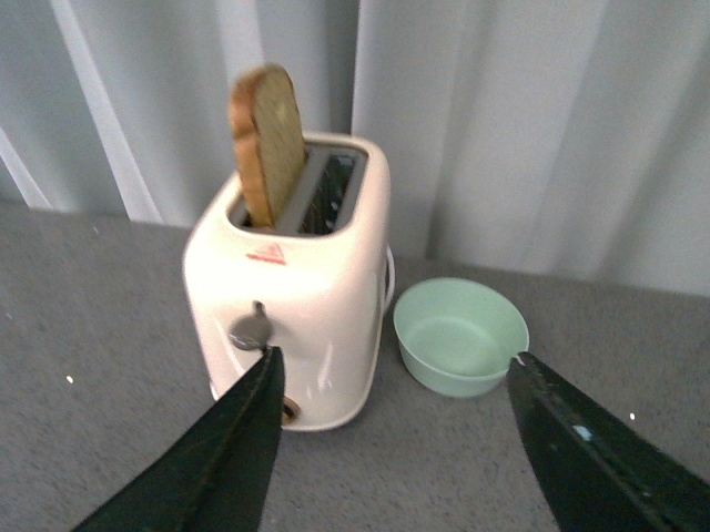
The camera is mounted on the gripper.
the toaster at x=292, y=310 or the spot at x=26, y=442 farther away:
The spot at x=26, y=442
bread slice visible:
YES
